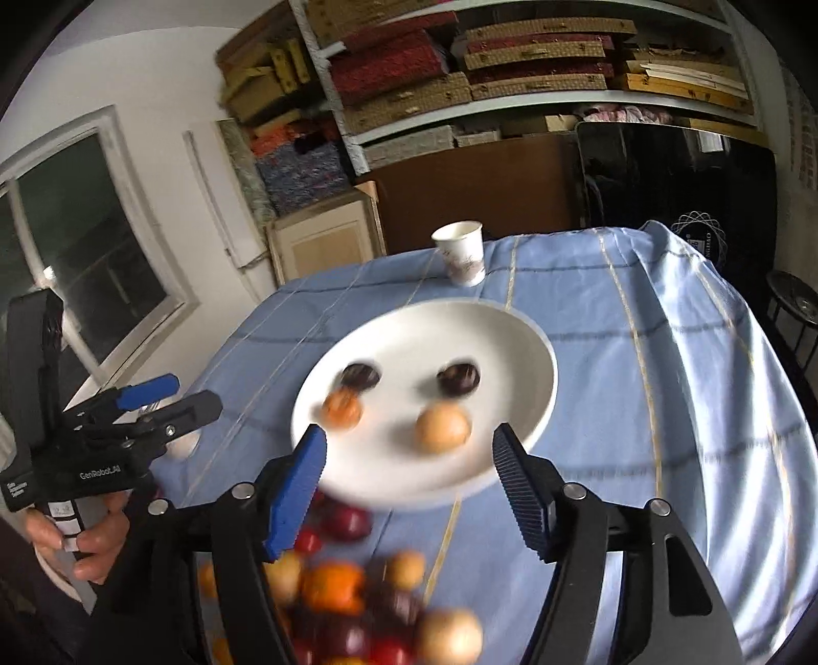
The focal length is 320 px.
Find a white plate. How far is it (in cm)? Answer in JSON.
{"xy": [376, 467], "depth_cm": 25.6}
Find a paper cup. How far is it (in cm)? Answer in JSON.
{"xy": [458, 241], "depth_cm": 41.5}
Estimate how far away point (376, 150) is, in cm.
117.9
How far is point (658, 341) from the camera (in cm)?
25.7
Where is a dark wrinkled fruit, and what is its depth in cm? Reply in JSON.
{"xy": [458, 379], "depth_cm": 28.4}
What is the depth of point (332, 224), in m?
1.34
